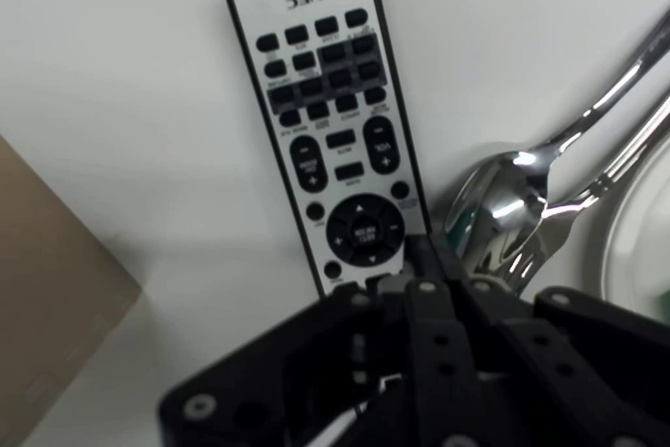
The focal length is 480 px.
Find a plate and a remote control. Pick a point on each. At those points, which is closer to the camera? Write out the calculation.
Plate: at (618, 238), depth ~ 19.7 cm
Remote control: at (340, 127), depth ~ 17.5 cm
Comparison: 17.5 < 19.7
Answer: remote control
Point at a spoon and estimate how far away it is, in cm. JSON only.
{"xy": [497, 206], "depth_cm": 19.0}
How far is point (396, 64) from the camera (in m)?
0.19
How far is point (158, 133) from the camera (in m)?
0.19
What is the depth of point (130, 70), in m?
0.19
